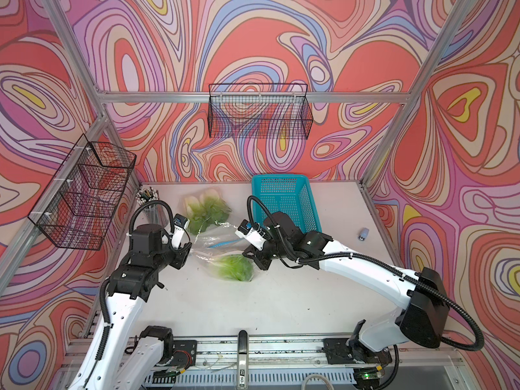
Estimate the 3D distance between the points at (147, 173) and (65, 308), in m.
0.678
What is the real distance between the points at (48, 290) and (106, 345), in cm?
43.1
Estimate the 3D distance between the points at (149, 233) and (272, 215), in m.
0.308
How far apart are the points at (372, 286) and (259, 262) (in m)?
0.303
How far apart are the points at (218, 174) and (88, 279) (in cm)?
71.1
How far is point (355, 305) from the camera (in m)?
0.847
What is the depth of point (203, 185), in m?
1.260
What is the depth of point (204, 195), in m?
1.080
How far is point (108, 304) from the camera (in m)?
0.460
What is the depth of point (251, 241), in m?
0.673
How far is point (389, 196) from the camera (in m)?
1.070
